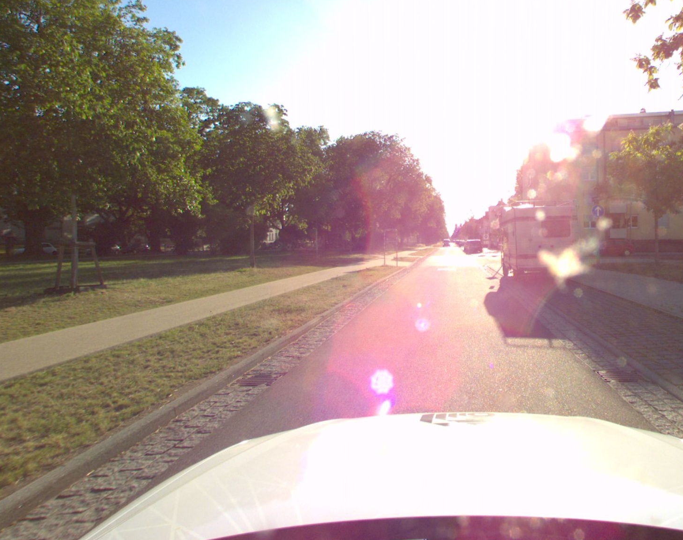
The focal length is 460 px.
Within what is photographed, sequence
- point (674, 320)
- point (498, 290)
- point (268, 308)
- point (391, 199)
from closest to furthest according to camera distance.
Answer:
point (674, 320), point (268, 308), point (498, 290), point (391, 199)

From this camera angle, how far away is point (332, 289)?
47.2 ft

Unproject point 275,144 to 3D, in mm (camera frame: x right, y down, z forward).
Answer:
(-2596, -5324, 20559)

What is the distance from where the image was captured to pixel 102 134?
40.7 ft

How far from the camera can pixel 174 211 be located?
43.7 meters

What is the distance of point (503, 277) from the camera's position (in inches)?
707

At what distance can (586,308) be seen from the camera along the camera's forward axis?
9061 millimetres

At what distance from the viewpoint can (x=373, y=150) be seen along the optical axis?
1873 inches

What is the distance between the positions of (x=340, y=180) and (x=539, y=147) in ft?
74.5

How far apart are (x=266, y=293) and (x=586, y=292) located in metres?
8.77

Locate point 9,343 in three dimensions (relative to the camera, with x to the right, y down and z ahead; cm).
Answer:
(-434, 96, 761)

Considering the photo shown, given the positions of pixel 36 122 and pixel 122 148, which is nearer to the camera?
pixel 36 122

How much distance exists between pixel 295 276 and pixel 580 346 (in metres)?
14.6

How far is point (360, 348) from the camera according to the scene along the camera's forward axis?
6985 millimetres

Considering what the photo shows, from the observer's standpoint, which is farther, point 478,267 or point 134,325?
point 478,267

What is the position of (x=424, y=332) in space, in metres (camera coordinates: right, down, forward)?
(1.43, 1.04, 7.59)

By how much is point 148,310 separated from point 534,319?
808 cm

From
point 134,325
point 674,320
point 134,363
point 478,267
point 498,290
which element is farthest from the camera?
point 478,267

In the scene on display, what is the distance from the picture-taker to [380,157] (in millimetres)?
45306

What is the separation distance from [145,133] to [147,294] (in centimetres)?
417

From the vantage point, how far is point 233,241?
44497 mm

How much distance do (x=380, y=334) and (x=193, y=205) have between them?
3583cm

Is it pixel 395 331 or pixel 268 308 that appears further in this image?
pixel 268 308
